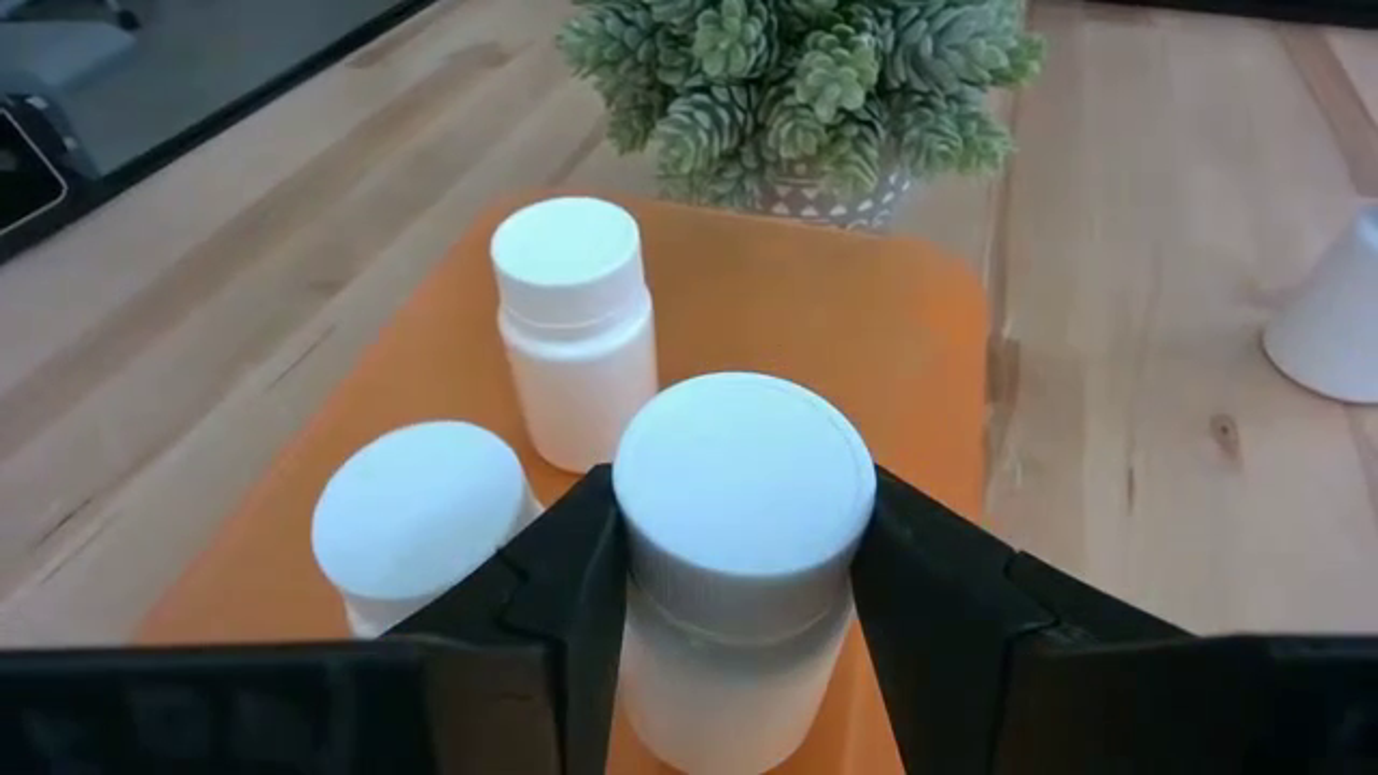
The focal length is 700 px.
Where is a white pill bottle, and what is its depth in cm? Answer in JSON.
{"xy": [741, 565], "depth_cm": 8.5}
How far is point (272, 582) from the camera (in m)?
0.187
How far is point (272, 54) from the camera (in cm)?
42.1
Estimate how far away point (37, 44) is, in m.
0.611
